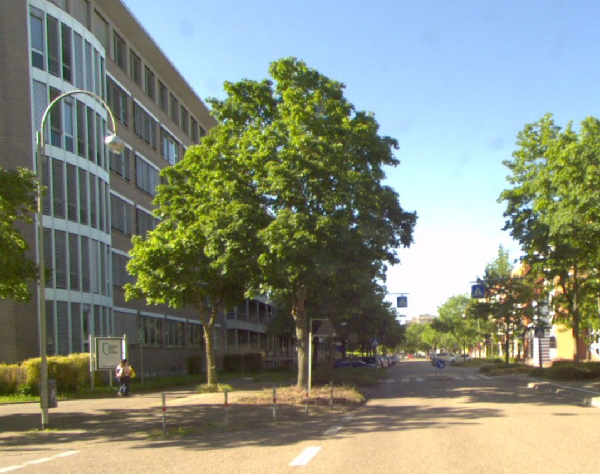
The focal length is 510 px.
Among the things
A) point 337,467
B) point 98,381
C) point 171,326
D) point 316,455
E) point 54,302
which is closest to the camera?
point 337,467

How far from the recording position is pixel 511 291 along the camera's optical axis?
35.4 metres

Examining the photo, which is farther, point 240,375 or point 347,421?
point 240,375

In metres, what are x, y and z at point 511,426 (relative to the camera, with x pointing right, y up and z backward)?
(4.84, -4.21, -10.35)

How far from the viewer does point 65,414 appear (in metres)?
16.7

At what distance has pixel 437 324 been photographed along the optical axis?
72.9m

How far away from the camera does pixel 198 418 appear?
14.6 metres

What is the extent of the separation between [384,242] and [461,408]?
262 inches

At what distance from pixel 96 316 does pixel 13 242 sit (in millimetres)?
14779

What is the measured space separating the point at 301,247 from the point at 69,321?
17.1 meters

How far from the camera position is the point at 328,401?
17.1 m

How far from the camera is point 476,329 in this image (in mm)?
72531

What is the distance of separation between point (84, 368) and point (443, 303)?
196 ft

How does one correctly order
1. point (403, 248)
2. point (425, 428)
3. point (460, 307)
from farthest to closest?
point (460, 307), point (403, 248), point (425, 428)

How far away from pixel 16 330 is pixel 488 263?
114 ft

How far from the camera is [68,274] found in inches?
1129

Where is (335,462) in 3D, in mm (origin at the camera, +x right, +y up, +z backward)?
(562, -3565, -7672)

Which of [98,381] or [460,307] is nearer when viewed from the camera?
[98,381]

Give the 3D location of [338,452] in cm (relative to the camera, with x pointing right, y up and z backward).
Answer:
(67, -375, -845)

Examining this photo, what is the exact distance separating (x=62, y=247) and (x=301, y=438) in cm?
2183

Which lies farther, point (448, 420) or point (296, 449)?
point (448, 420)

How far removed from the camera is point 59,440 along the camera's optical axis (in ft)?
40.1

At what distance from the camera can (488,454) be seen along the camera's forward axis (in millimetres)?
7359
